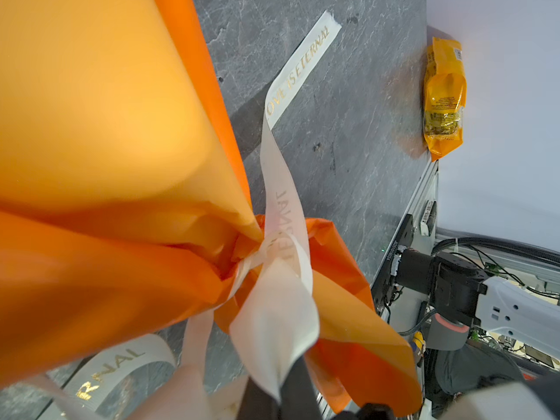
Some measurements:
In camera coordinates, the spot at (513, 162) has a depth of 64.3 centimetres.
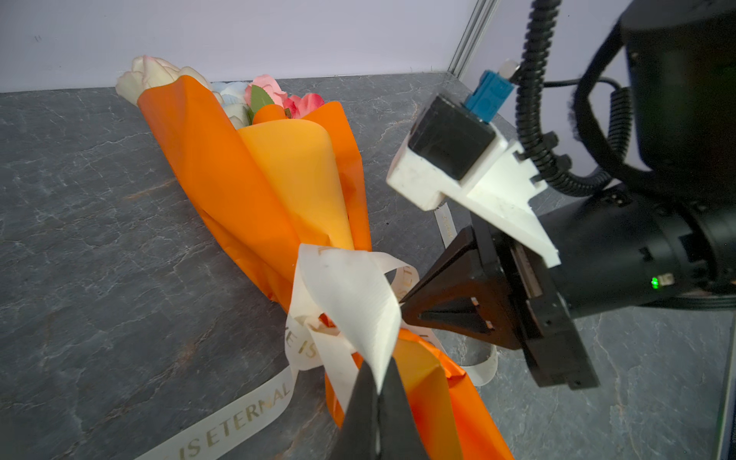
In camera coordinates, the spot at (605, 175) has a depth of 13.6 centimetres.
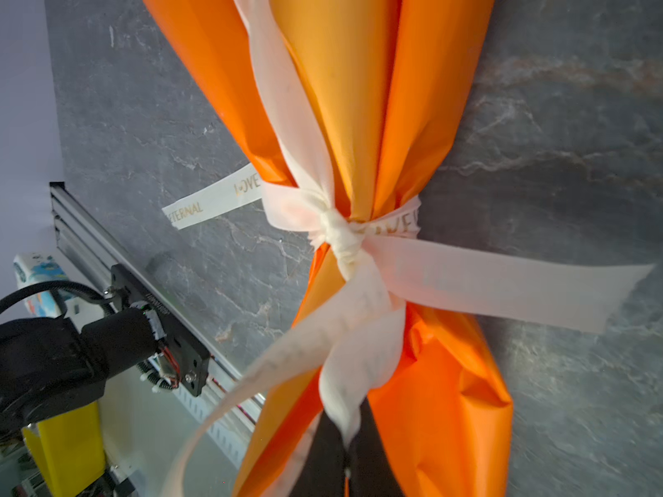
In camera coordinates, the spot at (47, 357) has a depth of 26.2 centimetres.
